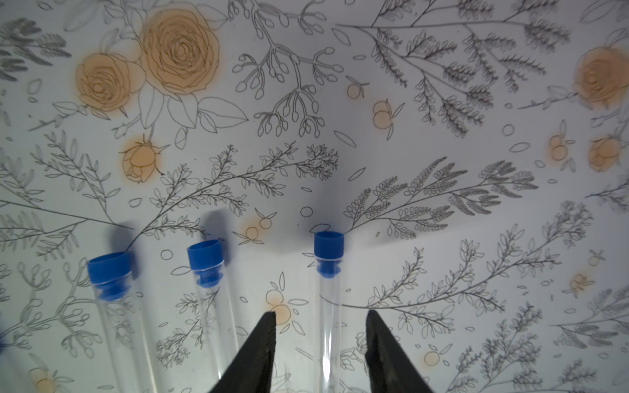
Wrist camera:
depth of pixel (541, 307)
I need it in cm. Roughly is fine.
13 cm
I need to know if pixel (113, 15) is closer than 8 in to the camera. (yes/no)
Yes
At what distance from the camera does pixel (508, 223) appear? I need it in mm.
126 mm
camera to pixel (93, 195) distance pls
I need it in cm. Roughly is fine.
12 cm
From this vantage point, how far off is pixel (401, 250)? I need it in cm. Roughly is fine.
12 cm
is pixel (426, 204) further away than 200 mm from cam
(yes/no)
No
